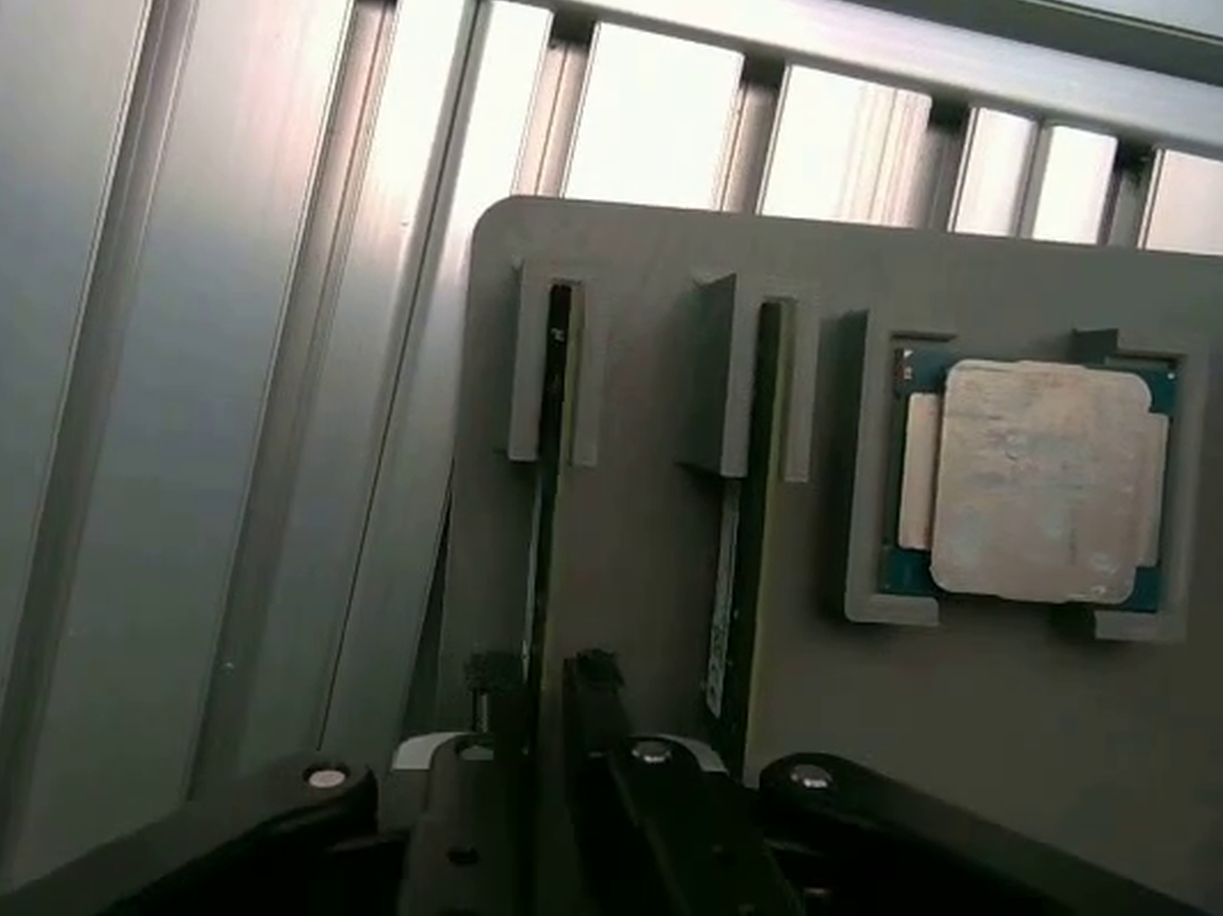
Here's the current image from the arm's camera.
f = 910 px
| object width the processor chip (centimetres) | 4.2 |
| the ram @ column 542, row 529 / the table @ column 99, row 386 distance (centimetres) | 9.5 |
